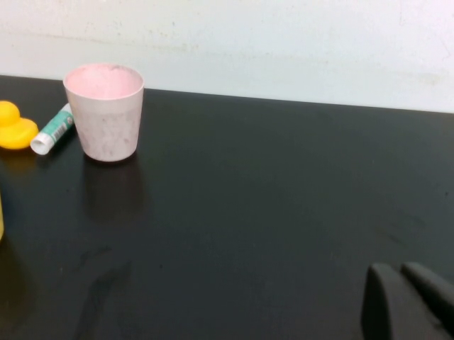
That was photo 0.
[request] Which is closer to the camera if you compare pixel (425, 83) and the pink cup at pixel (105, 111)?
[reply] pink cup at pixel (105, 111)
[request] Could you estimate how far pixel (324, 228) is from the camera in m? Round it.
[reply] 0.43
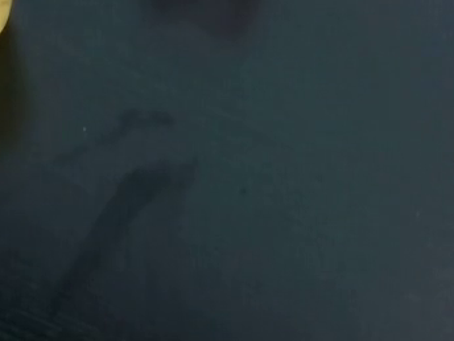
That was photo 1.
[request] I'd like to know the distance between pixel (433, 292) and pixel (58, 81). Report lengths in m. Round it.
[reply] 0.21
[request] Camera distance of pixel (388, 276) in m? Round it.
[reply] 0.39
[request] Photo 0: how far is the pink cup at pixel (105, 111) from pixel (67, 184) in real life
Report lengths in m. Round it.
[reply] 0.08
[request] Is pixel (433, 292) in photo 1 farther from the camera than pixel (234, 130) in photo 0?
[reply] no
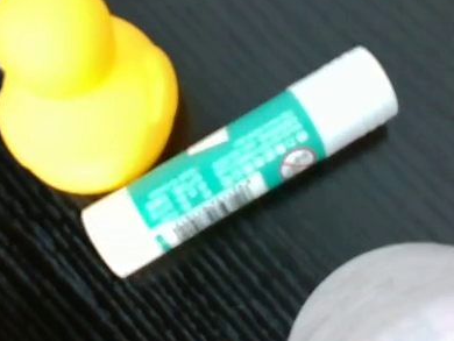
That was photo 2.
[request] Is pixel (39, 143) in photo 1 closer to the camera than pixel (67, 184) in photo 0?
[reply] yes
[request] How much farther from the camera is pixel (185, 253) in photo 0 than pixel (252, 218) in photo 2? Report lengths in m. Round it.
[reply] 0.18
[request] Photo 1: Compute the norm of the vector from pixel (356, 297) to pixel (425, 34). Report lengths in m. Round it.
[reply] 0.17
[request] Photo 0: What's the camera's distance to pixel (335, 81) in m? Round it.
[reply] 0.65
